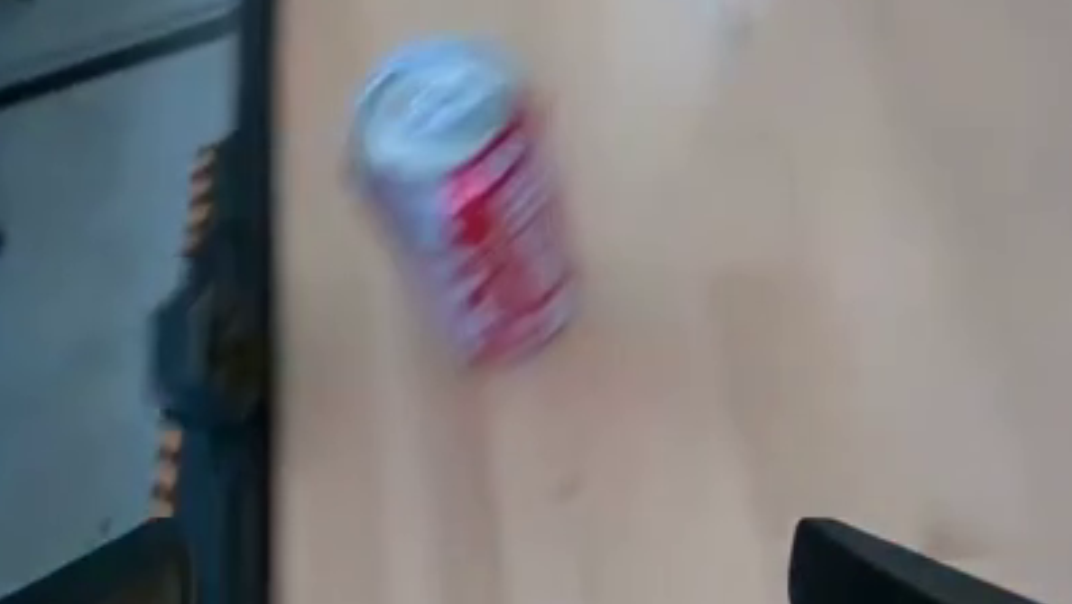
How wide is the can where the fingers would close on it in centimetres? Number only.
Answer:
5.9
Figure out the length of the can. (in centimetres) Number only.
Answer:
12.4
